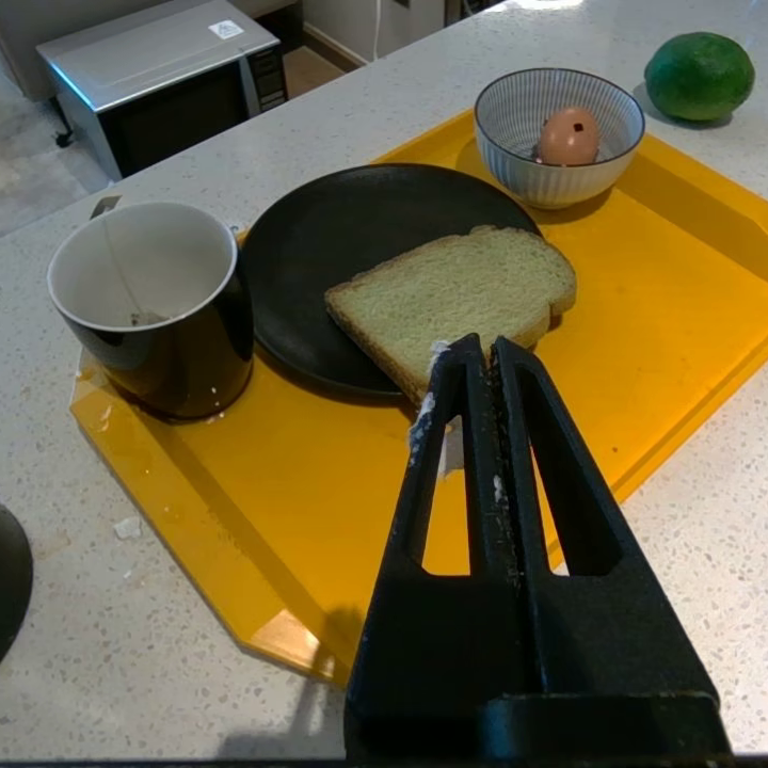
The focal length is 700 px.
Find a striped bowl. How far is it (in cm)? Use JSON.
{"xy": [528, 94], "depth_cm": 50.6}
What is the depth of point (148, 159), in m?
1.713
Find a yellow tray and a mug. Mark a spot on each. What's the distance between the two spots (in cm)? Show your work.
Yellow tray: pixel (262, 486), depth ≈ 37.7 cm
Mug: pixel (144, 275), depth ≈ 38.1 cm
Difference in the image plane ≈ 13.3 cm
Depth difference = 38.1 − 37.7 = 0.4 cm
Straight-line distance = √(difference in the image plane² + depth difference²) = √(13.3² + 0.4²) = 13.3 cm
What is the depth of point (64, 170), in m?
1.868
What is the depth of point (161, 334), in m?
0.318
